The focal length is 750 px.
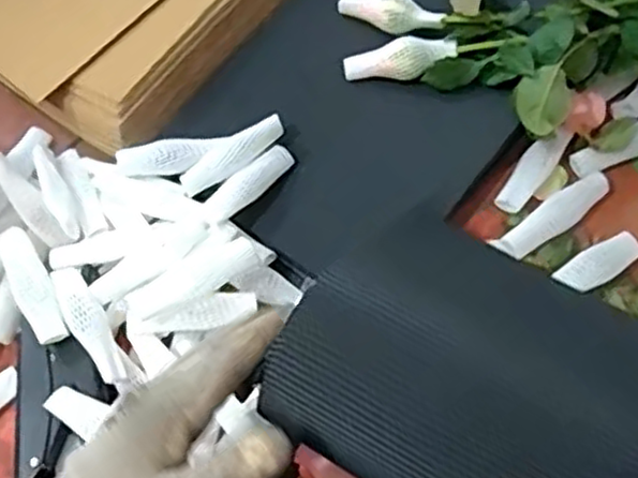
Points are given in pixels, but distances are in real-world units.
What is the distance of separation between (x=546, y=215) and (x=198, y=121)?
0.27 metres

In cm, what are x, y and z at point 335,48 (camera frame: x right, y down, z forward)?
(1.2, -15.2, 61.4)

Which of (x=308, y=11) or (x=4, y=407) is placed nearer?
(x=4, y=407)

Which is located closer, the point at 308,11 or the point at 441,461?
the point at 441,461

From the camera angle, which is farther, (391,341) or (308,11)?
(308,11)

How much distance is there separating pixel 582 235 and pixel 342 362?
294 millimetres

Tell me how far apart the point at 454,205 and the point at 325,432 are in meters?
0.25

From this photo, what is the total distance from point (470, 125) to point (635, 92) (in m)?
0.14

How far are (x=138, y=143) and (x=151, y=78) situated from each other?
52 millimetres

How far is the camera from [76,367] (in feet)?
1.61

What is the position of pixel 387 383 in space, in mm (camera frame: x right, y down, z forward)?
(31, 66, 343)

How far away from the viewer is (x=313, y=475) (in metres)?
0.41

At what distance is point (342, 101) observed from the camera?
0.60 metres

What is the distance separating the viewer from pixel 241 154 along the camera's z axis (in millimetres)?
555

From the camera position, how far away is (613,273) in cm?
54.3

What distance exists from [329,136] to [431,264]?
201 mm

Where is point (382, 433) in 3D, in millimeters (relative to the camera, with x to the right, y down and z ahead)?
(28, 88, 342)

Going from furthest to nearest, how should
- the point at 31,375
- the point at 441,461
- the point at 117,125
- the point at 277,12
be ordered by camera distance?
the point at 277,12 > the point at 117,125 > the point at 31,375 > the point at 441,461

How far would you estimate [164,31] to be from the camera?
0.59m

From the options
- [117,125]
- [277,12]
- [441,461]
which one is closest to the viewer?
[441,461]

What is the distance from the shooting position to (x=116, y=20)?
595 mm

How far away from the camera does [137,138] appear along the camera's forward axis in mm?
559

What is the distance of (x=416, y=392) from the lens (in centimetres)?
34.1
